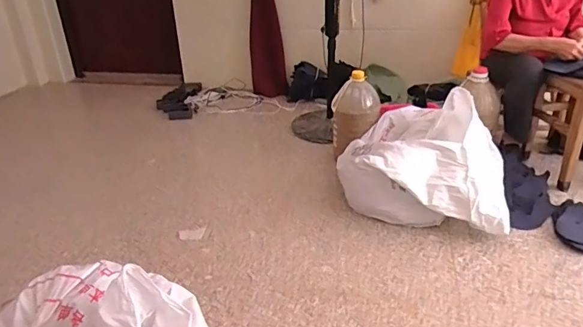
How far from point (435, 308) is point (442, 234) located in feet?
1.117

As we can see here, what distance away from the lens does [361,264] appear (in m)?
1.382

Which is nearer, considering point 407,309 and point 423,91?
point 407,309

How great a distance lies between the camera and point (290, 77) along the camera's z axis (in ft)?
8.460

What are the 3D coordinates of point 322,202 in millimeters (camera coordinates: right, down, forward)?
(112, 144, 1663)

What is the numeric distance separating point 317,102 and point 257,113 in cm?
35.5

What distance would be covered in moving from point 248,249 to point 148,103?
121.5cm

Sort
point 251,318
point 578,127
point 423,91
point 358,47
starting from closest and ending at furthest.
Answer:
point 251,318, point 578,127, point 358,47, point 423,91

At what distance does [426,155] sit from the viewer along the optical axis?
4.897ft

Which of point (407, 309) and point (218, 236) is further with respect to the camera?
point (218, 236)

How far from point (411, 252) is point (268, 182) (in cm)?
63.0

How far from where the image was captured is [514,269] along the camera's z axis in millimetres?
1344

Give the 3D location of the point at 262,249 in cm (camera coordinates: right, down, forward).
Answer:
(-9.3, 27.4, 144.4)

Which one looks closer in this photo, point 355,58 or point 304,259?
point 304,259

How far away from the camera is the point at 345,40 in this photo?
6.815 ft

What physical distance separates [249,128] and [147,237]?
83.6 centimetres

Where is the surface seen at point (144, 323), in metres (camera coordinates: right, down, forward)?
(-0.273, 0.298, 0.846)

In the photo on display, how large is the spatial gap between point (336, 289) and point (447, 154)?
1.911 ft

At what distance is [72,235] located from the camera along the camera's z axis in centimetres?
150.0

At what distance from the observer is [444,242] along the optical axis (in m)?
1.467

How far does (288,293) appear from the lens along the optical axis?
128.8 centimetres

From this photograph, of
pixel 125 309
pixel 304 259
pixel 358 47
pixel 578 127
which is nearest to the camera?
pixel 125 309

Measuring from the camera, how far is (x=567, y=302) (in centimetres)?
123.0
